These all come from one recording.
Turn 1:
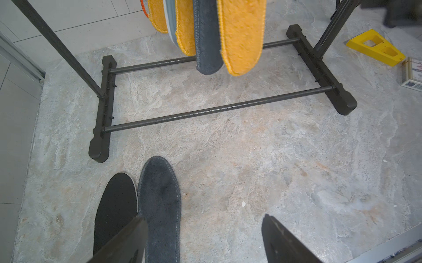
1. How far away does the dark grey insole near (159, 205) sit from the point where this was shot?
271 mm
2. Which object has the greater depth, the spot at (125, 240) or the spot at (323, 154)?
the spot at (323, 154)
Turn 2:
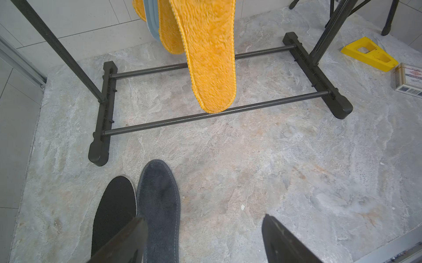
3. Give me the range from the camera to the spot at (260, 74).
425 mm
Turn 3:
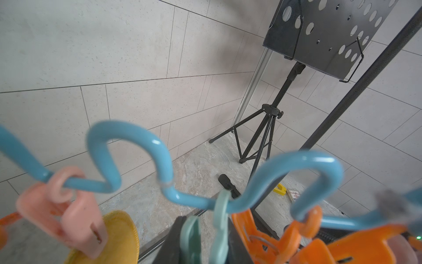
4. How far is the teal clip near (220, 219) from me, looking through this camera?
77 mm
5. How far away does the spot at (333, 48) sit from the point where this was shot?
388 mm
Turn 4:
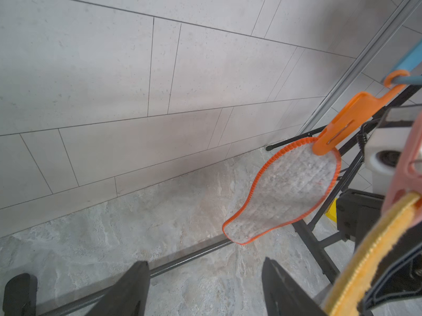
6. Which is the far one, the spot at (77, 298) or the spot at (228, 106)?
the spot at (228, 106)
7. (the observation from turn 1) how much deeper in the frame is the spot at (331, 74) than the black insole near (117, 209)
99 mm
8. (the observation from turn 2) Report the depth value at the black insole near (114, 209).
270 mm
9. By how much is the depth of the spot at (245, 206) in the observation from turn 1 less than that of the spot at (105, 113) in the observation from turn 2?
79 mm
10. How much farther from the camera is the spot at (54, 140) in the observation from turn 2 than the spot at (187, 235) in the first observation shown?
89 mm
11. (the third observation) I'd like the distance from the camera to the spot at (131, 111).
337 mm
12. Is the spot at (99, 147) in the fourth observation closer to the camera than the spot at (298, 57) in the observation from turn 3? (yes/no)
yes
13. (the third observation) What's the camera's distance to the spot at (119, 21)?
228 mm
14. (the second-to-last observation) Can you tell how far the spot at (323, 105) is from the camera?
639 mm
